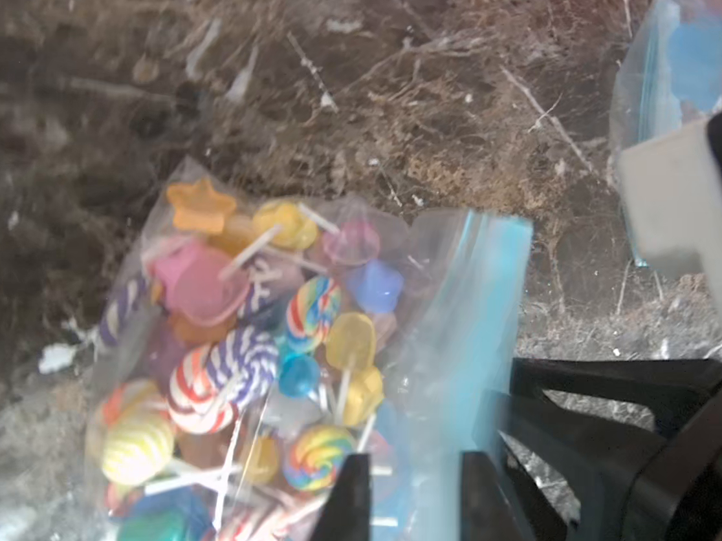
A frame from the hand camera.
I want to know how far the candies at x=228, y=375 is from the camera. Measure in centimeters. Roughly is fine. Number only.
16
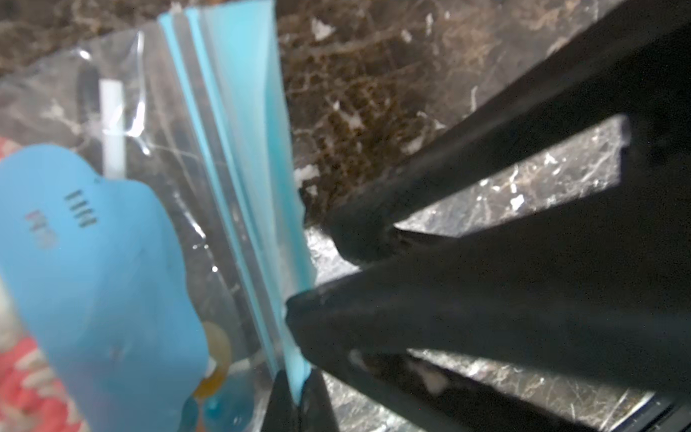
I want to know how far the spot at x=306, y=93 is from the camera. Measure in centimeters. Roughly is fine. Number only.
8
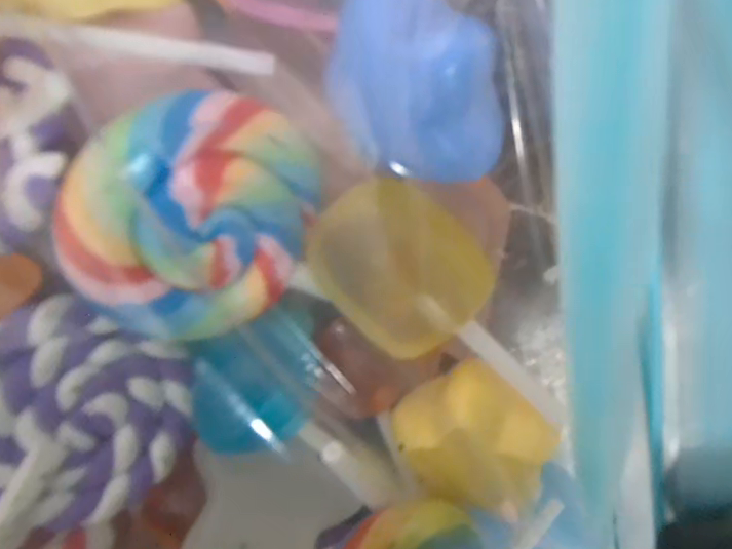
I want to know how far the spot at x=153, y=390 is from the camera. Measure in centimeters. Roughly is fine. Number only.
9
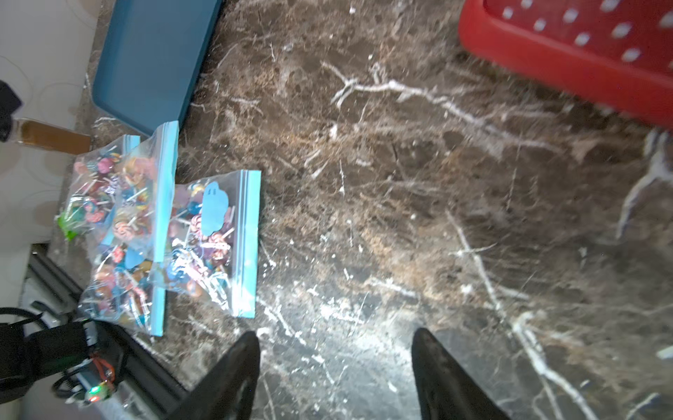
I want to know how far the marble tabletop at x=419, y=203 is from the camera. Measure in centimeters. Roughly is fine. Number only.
21
